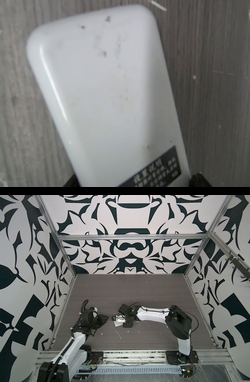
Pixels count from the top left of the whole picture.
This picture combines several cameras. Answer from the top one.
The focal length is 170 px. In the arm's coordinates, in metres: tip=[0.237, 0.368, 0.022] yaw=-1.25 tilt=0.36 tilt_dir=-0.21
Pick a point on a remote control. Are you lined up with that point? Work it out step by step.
Remote control: at (110, 95)
Where the gripper would land: (136, 183)
Gap right in the picture ≈ -0.014 m
Gap up in the picture ≈ 0.050 m
Picture right, in the arm's axes = (cos(yaw), sin(yaw)) = (cos(-1.25), sin(-1.25)) = (0.315, -0.949)
Picture up, in the arm's axes = (-sin(yaw), cos(yaw)) = (0.949, 0.315)
Move = gap right × picture right + gap up × picture up = -0.014 × (0.315, -0.949) + 0.050 × (0.949, 0.315) = (0.043, 0.029) m
New position = tip + move = (0.237, 0.368) + (0.043, 0.029) = (0.280, 0.397) m
Distance to move = √(0.043² + 0.029²) = 0.052 m
Lined up (within 0.02 m)? 0.052 ≥ 0.02, so no
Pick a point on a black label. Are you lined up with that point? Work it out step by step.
Black label: at (146, 183)
Where the gripper would land: (136, 183)
Gap right in the picture ≈ 0.001 m
Gap up in the picture ≈ 0.012 m
Picture right, in the arm's axes = (cos(yaw), sin(yaw)) = (cos(-1.25), sin(-1.25)) = (0.315, -0.949)
Picture up, in the arm's axes = (-sin(yaw), cos(yaw)) = (0.949, 0.315)
Move = gap right × picture right + gap up × picture up = 0.001 × (0.315, -0.949) + 0.012 × (0.949, 0.315) = (0.012, 0.003) m
New position = tip + move = (0.237, 0.368) + (0.012, 0.003) = (0.249, 0.371) m
Distance to move = √(0.012² + 0.003²) = 0.012 m
Lined up (within 0.02 m)? 0.012 < 0.02, so yes
